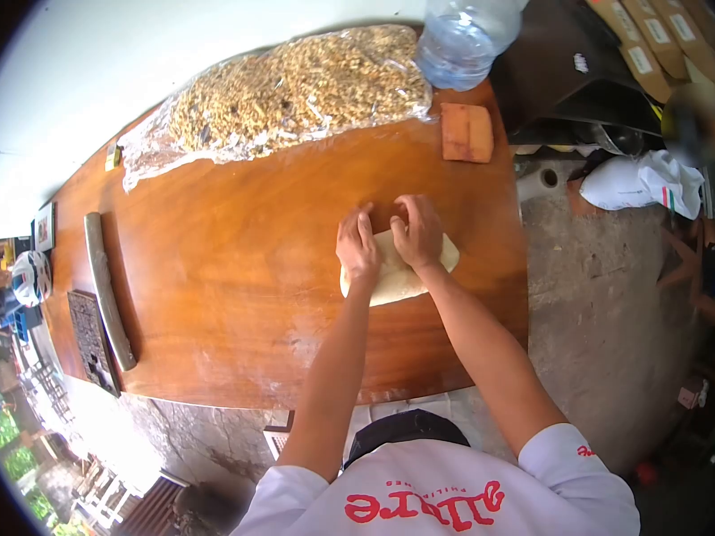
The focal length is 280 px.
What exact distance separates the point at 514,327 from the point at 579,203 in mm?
1211

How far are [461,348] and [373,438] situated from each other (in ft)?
0.972

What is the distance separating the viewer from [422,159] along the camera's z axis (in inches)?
20.87

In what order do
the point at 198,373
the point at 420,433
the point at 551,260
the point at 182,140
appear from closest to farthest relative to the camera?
1. the point at 420,433
2. the point at 182,140
3. the point at 198,373
4. the point at 551,260

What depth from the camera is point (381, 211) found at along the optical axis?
0.551m

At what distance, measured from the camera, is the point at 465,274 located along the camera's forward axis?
547mm

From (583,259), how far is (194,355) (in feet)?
6.180

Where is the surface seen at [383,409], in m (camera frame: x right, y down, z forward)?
(0.066, 0.380, 0.666)

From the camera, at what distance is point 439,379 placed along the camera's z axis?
1.923 ft

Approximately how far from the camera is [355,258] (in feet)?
1.560

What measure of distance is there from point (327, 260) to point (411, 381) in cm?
33.6

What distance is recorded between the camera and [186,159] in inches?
21.31

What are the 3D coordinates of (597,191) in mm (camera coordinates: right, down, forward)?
(1279, -417, 1013)

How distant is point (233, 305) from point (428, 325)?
44.7 centimetres

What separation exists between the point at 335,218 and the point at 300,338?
27.6 centimetres

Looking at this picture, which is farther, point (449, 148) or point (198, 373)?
point (198, 373)

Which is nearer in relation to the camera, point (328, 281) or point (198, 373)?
point (328, 281)

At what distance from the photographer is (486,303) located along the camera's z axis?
54.9cm

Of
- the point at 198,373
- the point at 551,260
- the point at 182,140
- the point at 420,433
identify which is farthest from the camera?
the point at 551,260

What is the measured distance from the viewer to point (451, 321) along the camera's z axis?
0.398 metres

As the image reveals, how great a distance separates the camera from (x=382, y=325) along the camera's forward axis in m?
0.578

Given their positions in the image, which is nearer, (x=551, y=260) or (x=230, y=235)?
(x=230, y=235)

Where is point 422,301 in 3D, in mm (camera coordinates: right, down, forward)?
(138, 72, 569)
